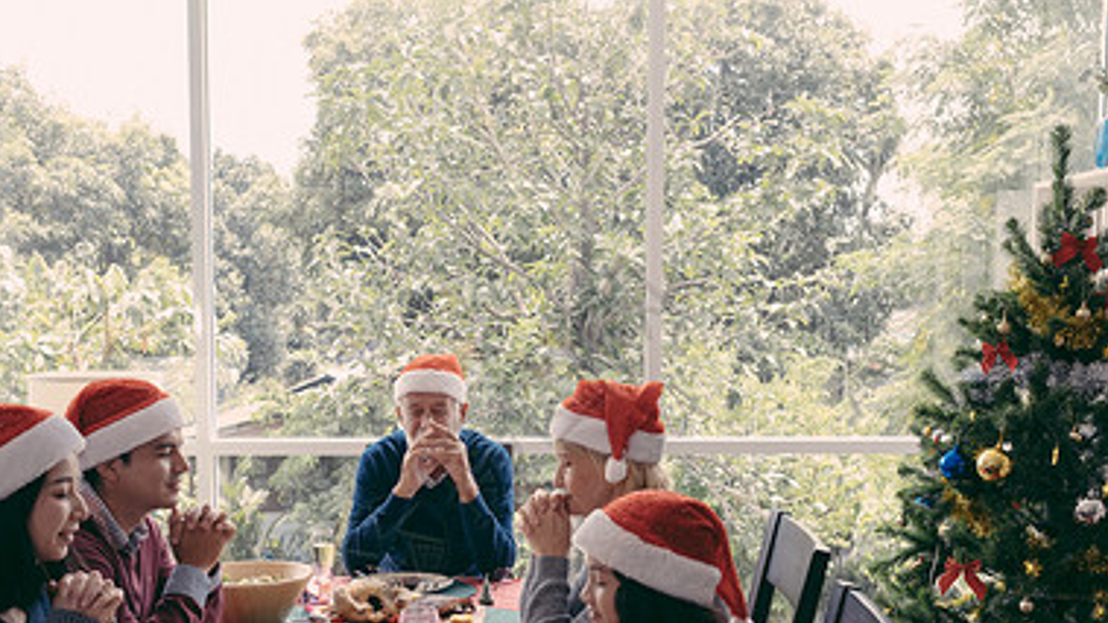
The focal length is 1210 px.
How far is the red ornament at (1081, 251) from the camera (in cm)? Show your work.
Opposite edges: (1052, 260), (1102, 260)
Real size ≈ 12.3 cm
Size in pixels = 1102 − 1052 = 50 px
Depth = focal length × real size / size in pixels = 1210 × 12.3 / 50 = 297.7 cm
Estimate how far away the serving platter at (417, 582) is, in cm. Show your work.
Opposite edges: (370, 575), (454, 583)
Real size ≈ 20.1 cm
Size in pixels = √((454 − 370)² + (583 − 575)²) = 84 px
Depth = focal length × real size / size in pixels = 1210 × 20.1 / 84 = 289.5 cm
